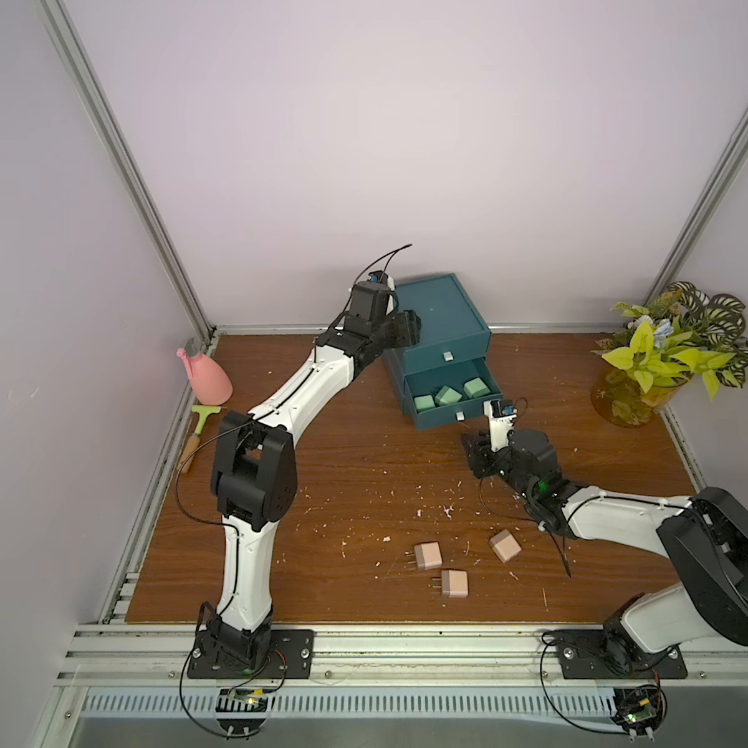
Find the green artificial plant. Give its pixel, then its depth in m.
(685, 331), 0.871 m
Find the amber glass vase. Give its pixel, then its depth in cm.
(640, 384), 80.2 cm
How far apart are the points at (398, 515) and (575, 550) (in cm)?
34.5
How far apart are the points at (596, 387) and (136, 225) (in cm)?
111.3
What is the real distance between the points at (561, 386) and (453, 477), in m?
0.381
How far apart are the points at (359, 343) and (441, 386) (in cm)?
32.2
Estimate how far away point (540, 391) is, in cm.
111.1
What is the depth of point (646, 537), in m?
0.531
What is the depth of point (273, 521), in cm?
56.2
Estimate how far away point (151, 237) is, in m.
1.013
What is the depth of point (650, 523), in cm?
51.3
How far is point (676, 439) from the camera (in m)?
1.066
